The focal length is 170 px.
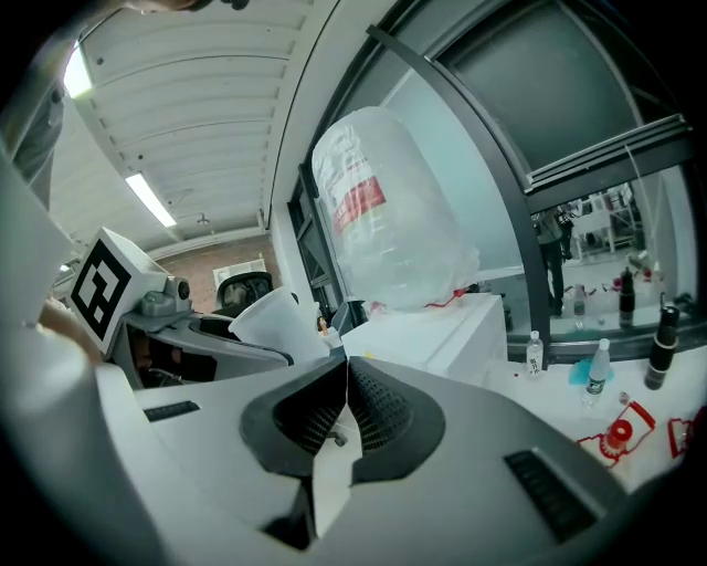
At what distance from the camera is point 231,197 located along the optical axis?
2276mm

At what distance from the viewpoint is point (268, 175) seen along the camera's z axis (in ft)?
6.82

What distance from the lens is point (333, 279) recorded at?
1900mm

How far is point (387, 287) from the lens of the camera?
1.028 feet

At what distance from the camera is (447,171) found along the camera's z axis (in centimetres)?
63.7

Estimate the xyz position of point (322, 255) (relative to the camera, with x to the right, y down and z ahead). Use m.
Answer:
(-0.403, -0.301, 2.234)

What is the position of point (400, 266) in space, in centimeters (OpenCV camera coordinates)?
(8.5, -1.9, 28.3)

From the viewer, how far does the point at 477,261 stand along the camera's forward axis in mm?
263

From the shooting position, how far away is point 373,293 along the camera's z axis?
1.141ft

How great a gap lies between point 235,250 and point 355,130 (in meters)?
3.59

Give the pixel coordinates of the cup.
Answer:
(276, 325)

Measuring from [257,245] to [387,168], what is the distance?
360.1 cm

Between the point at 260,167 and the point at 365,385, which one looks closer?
the point at 365,385

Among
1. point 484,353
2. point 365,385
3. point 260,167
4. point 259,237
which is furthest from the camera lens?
point 259,237

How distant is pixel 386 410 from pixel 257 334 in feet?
0.34

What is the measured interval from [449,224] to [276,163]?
2.36m

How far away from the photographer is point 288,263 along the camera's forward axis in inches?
102.02

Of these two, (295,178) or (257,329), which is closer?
(257,329)
